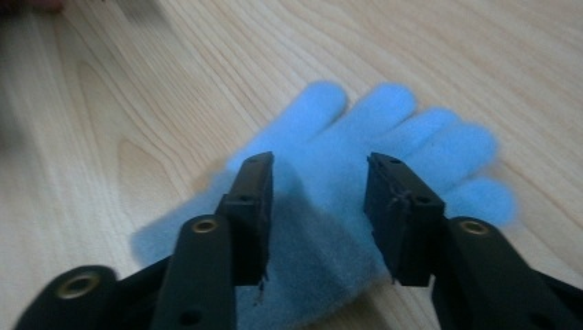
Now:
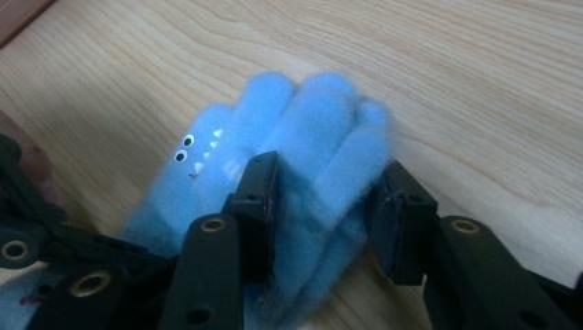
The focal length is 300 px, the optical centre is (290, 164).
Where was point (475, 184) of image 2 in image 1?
[540, 206]
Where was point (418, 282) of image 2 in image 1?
on the gripper
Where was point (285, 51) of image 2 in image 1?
[376, 43]
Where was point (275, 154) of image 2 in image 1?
moved
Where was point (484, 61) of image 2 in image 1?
[563, 101]
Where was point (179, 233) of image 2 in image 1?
hidden
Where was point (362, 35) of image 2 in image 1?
[452, 48]
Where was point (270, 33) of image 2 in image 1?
[363, 23]
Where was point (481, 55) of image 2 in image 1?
[561, 95]
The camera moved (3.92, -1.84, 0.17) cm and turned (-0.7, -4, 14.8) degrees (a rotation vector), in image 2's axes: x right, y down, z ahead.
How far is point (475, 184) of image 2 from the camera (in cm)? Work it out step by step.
Match in image 1: (540, 206)
Lens distortion: small
With the camera's turn undone = (540, 206) rotated by (0.7, 4, -14.8) degrees = (580, 133)
Parallax in x = 580 − 475 = 105 px
Pixels from centre = 580 − 290 = 290 px
Depth = (focal length × move right − pixels from centre × move ahead) / parallax = (300 × 3.92 − 290 × 0.17) / 105 = (1176 − 49.3) / 105 = 1126.7 / 105 = 10.7 cm
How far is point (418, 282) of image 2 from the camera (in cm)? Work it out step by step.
Match in image 1: it moves with the camera, so can't triangulate
Estimated depth ≈ 7.5 cm
